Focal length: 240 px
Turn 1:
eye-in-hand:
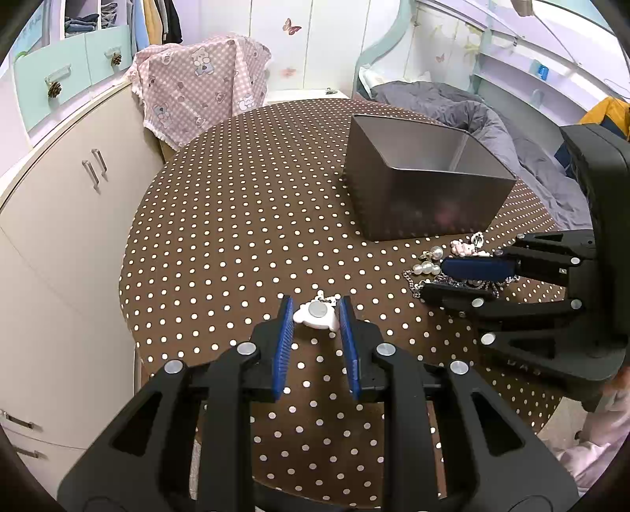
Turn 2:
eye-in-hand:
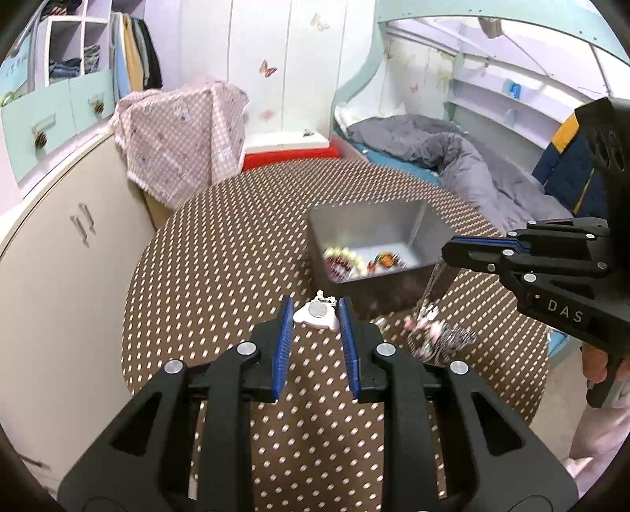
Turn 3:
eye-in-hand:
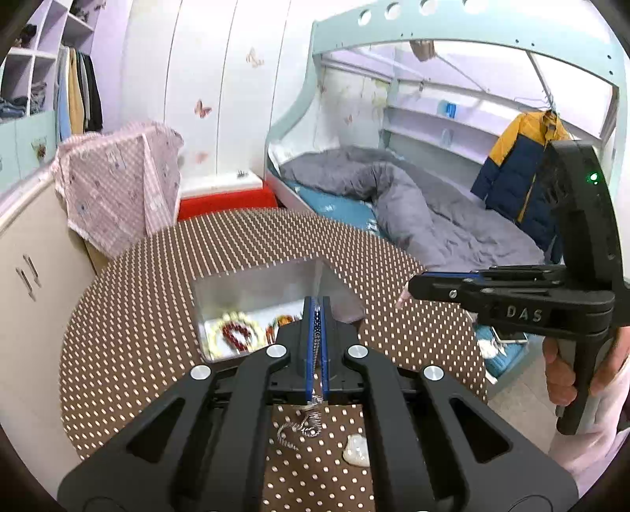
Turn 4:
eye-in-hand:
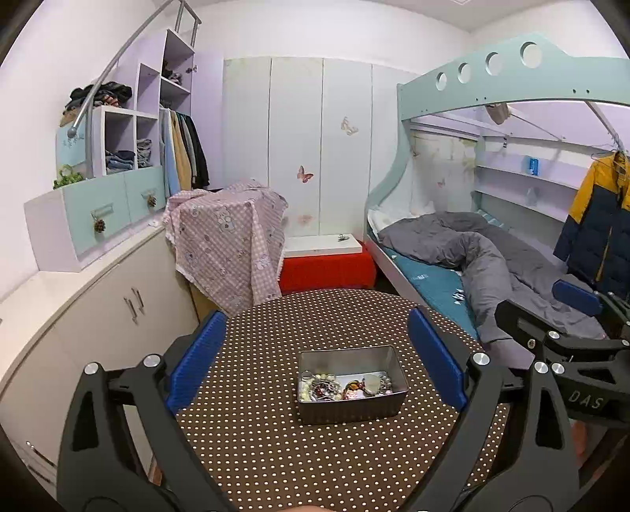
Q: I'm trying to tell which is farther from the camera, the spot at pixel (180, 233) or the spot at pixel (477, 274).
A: the spot at pixel (180, 233)
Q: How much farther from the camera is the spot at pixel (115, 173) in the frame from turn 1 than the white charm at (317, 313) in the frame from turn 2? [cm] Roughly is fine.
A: 47 cm
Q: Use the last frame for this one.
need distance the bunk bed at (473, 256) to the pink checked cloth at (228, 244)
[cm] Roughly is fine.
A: 124 cm
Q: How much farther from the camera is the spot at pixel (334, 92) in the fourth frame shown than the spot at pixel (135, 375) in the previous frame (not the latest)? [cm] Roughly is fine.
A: 140 cm
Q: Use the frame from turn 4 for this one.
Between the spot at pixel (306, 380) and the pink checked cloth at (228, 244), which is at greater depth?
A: the pink checked cloth at (228, 244)
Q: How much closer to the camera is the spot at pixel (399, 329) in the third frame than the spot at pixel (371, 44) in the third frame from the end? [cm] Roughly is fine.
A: 103 cm
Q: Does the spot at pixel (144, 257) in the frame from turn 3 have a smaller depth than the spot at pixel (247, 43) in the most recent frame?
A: yes
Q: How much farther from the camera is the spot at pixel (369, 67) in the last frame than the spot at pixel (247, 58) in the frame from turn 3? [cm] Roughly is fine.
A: 25 cm
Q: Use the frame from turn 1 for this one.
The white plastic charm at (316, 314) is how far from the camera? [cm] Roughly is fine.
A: 12 cm
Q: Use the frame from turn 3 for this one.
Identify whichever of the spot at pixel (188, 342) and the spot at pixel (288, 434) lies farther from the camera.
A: the spot at pixel (188, 342)
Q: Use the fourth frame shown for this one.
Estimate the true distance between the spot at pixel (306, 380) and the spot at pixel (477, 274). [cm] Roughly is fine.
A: 92 cm
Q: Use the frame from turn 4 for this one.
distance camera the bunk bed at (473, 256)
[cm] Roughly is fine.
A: 107 cm
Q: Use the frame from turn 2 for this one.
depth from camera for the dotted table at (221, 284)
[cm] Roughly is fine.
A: 24 cm
